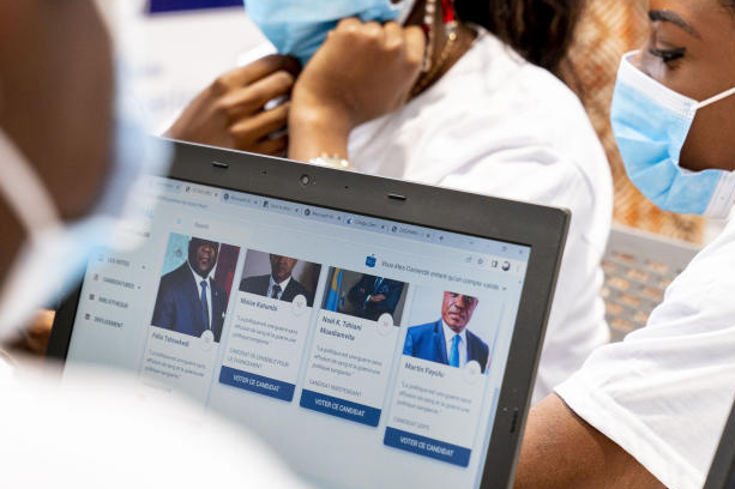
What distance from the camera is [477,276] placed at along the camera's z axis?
84cm

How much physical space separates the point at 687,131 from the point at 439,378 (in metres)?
0.54

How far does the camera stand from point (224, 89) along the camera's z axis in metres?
1.52

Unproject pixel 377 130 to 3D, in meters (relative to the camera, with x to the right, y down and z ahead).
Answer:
(0.01, -0.14, 1.54)

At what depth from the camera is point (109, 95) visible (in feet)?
1.37

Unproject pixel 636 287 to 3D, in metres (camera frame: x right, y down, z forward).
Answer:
(0.31, 0.05, 1.43)

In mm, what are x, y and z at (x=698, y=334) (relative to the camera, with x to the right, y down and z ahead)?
(248, 68, 923)

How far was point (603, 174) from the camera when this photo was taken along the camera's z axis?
1428mm

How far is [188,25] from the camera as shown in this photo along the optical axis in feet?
9.49

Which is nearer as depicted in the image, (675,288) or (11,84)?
(11,84)

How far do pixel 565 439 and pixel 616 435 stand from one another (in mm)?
39

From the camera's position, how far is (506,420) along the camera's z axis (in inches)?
32.1

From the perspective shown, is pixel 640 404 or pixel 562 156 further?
pixel 562 156

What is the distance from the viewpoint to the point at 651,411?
3.05ft

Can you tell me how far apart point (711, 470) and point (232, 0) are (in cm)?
243

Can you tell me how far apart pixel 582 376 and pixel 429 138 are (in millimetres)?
561

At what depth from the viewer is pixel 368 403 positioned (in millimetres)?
852

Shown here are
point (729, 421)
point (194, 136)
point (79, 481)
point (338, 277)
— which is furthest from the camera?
point (194, 136)

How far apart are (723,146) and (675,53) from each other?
106 millimetres

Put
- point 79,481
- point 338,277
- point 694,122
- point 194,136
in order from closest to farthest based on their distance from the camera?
point 79,481 → point 338,277 → point 694,122 → point 194,136

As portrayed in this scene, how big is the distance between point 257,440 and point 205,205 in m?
0.19

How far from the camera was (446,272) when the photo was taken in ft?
2.79

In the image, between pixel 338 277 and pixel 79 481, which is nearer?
pixel 79 481
